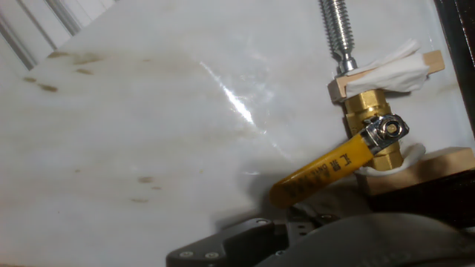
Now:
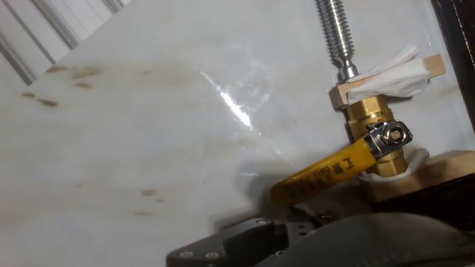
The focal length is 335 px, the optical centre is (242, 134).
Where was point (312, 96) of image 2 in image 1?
[310, 89]
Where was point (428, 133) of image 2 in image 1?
[426, 130]
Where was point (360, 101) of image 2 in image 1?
[358, 95]
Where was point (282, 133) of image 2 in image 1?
[280, 125]
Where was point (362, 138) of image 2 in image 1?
[359, 133]
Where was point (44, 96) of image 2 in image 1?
[44, 81]
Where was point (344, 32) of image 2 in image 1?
[344, 25]
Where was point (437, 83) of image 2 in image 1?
[436, 79]
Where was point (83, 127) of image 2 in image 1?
[82, 113]
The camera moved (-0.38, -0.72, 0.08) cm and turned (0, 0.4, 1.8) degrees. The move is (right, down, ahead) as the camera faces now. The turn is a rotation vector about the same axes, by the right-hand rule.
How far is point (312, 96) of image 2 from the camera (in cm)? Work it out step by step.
Same point in image 1: (310, 89)
Lens distortion: small
Corrected for the turn = (310, 89) rotated by (0, -0.4, -1.8) degrees = (306, 87)
Shift in y = 87 − 96 = -9 px, too small to triangulate
Depth ≈ 26.4 cm
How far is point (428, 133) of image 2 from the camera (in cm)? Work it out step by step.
Same point in image 1: (426, 130)
Lens distortion: small
Corrected for the turn = (426, 130) rotated by (0, -0.4, -1.8) degrees = (423, 124)
Shift in y = 124 − 133 = -9 px, too small to triangulate
Depth ≈ 26.1 cm
